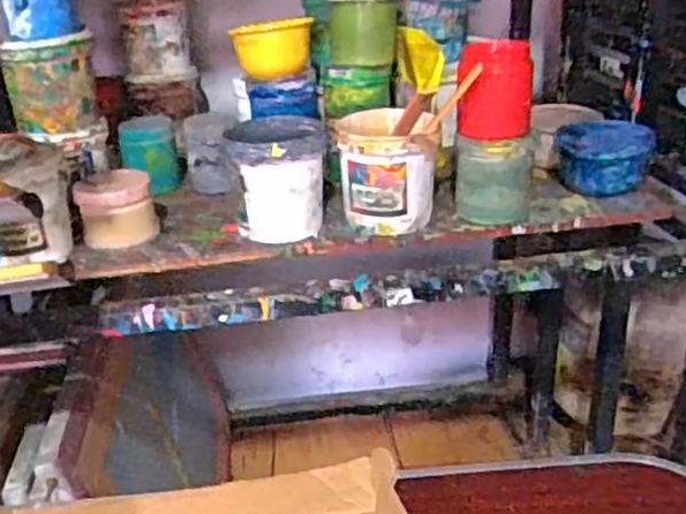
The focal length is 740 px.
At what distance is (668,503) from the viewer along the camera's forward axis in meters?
0.616

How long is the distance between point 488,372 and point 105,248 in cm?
99.6

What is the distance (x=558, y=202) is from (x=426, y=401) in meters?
0.792

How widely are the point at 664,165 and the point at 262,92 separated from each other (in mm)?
504

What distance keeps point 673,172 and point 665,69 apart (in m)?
0.126

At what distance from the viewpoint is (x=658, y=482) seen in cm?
63.3

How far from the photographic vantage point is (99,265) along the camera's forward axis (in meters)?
0.840

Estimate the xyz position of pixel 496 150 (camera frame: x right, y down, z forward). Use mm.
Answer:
(171, -121, 867)

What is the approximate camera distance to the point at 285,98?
3.189ft

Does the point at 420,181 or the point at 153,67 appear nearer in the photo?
the point at 420,181

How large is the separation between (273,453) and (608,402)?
1.981 feet

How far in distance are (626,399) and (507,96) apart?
662mm

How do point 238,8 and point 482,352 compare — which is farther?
point 482,352

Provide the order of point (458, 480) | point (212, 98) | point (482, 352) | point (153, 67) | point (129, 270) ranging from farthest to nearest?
point (482, 352) → point (212, 98) → point (153, 67) → point (129, 270) → point (458, 480)

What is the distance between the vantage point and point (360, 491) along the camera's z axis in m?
0.616

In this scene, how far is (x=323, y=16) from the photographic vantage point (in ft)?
3.441

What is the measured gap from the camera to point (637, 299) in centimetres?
124.0

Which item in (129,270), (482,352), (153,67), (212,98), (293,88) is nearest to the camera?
(129,270)

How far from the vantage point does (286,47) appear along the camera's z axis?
37.16 inches

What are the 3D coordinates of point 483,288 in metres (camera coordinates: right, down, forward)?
(0.150, 0.034, 0.831)

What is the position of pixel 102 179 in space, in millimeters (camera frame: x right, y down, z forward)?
(-313, -101, 937)

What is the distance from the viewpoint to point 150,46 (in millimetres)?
1148

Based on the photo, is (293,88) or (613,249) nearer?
(613,249)
